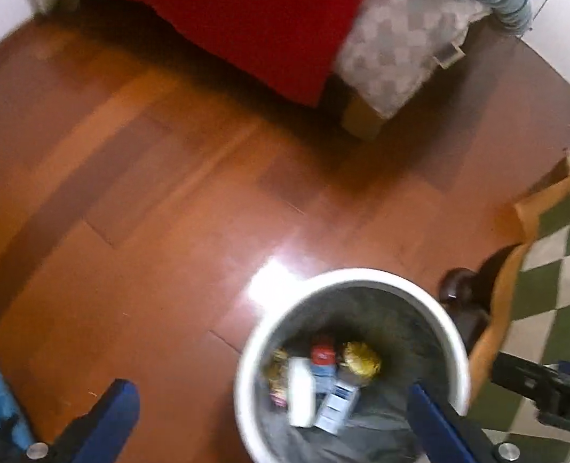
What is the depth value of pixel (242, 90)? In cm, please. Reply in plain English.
Along the camera's viewing axis, pixel (242, 90) is 82 centimeters out.
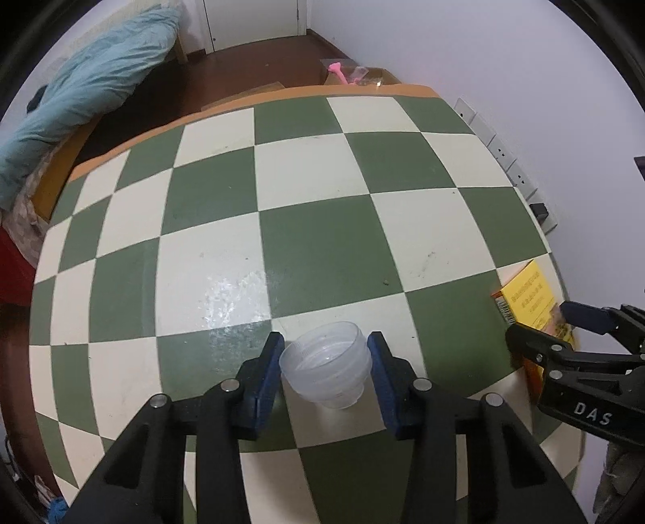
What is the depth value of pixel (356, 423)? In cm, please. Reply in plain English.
Along the camera's viewing axis, pixel (356, 423) is 13 centimeters out.
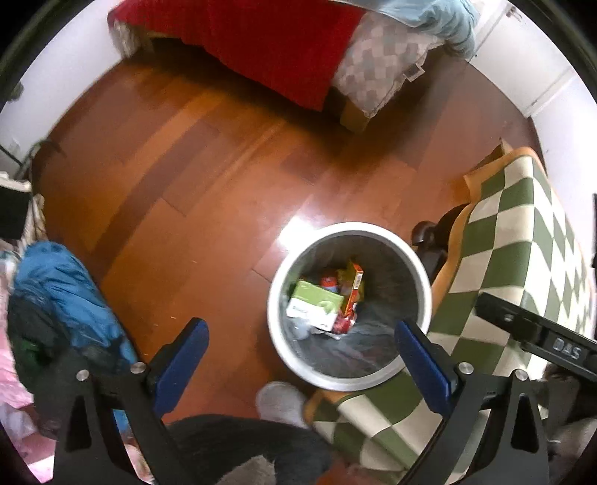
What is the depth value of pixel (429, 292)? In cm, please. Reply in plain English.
Along the camera's viewing axis, pixel (429, 292) is 32 centimeters out.
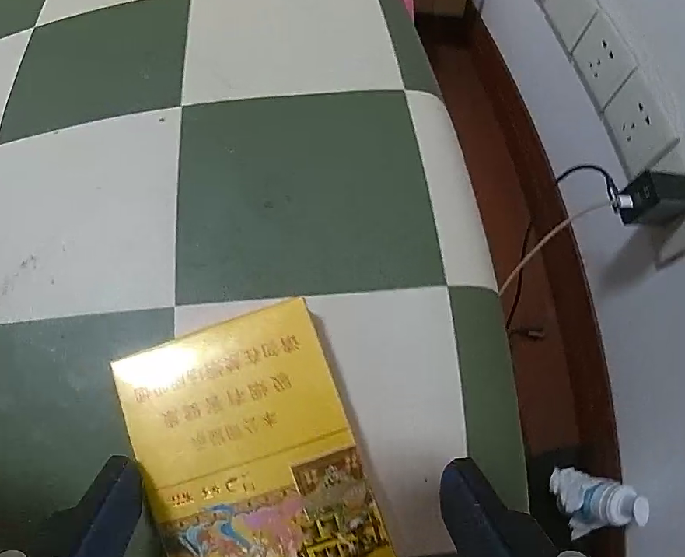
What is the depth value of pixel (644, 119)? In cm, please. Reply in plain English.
Along the camera's viewing axis, pixel (644, 119) is 41 centimeters out.
